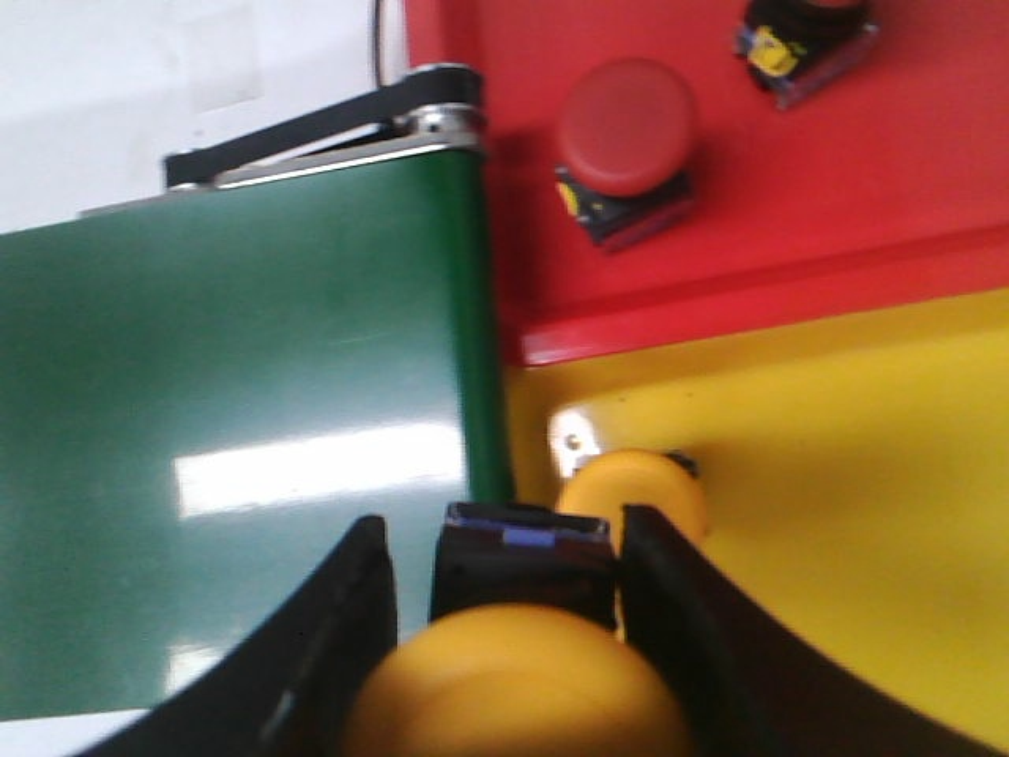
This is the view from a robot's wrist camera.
Question: Tell me if the red button would slide into a 2 centimeters opening without touching the sides.
Answer: No.

Question: From the camera, how far is the red tray located at [860, 197] (centimeters)? Just the number.
Answer: 27.4

Question: distance camera the red button
Report lengths in centimeters. Just the number.
Answer: 21.3

